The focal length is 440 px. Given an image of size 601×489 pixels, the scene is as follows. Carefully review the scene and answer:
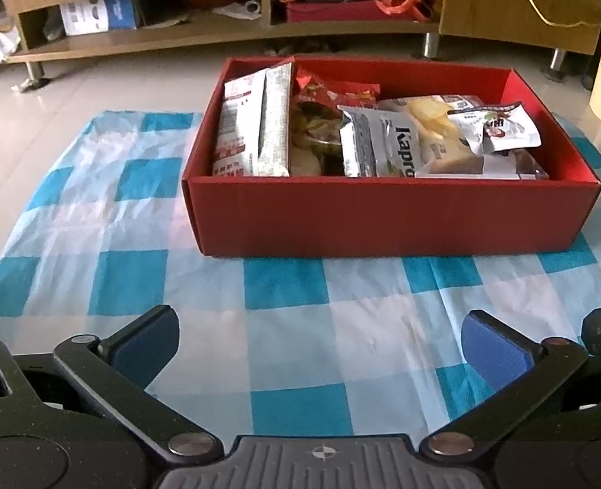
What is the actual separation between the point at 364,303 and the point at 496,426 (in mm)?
221

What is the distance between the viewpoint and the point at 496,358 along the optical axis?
0.12 m

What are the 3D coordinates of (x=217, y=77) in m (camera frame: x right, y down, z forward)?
(-0.209, -0.409, 1.025)

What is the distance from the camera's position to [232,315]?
0.28 meters

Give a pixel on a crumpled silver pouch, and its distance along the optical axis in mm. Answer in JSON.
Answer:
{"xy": [502, 123], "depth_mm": 288}

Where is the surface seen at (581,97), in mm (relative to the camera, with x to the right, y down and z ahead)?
(761, -387, 974)

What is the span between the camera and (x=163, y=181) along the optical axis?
36.6 cm

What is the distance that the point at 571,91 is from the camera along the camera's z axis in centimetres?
99.6

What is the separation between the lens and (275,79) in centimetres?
32.3

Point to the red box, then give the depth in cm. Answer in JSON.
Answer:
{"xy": [390, 215], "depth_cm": 27.5}

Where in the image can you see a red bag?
(337, 88)

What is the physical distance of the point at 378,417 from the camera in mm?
235

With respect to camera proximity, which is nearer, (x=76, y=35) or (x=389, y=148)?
(x=389, y=148)

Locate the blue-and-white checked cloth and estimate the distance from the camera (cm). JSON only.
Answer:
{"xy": [136, 280], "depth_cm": 29.6}

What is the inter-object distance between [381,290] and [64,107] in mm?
1027

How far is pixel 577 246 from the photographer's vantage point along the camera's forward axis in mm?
311

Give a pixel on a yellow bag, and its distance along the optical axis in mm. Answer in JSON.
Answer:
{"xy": [434, 114], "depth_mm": 340}

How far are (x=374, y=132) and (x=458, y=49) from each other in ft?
3.38

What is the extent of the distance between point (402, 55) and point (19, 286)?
107.0cm

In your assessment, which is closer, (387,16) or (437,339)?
(437,339)

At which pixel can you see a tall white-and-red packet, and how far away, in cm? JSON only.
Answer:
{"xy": [254, 120], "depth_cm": 30.4}

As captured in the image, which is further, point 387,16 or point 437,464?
point 387,16

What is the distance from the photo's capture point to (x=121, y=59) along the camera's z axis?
1124 millimetres
